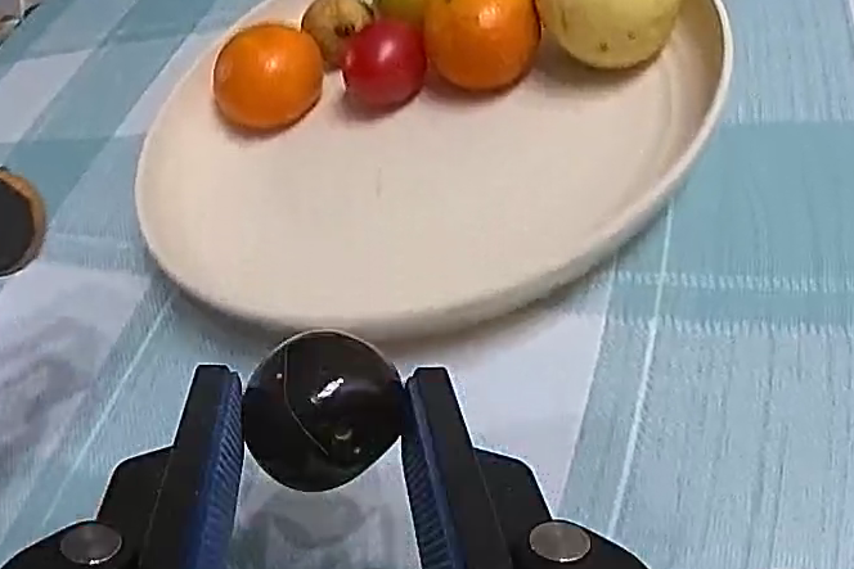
Any idea how wide the dark fruit is (inches)? -> 1.0in.
